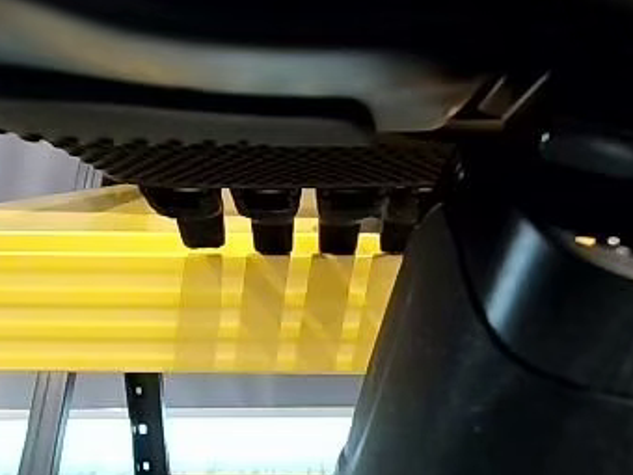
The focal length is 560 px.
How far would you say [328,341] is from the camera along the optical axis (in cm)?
23.6

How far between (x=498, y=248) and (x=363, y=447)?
41 mm

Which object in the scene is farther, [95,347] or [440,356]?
[95,347]

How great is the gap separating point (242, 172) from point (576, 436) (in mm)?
60

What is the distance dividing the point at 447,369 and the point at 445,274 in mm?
13

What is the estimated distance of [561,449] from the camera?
6.8 cm

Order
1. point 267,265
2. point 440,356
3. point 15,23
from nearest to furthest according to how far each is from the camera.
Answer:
point 15,23
point 440,356
point 267,265

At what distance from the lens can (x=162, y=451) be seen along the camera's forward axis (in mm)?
787

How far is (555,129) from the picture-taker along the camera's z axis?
68mm

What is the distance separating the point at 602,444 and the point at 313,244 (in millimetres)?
166

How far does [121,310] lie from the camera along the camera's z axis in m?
0.238

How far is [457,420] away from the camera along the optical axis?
0.248ft

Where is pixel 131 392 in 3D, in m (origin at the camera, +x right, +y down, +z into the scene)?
(-0.262, 0.219, 0.779)

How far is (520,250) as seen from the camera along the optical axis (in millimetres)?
67

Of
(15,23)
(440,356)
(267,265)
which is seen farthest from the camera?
(267,265)

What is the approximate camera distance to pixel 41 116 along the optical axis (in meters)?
0.066

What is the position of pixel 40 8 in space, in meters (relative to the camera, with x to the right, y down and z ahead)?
(-0.027, -0.022, 0.057)

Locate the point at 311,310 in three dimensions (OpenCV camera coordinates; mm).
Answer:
(-2, 31, 233)

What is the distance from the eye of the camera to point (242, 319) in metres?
0.235

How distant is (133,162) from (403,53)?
0.142 feet

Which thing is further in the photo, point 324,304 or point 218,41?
point 324,304

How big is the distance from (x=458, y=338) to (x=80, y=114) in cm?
5.4

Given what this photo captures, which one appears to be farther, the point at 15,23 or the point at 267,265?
the point at 267,265
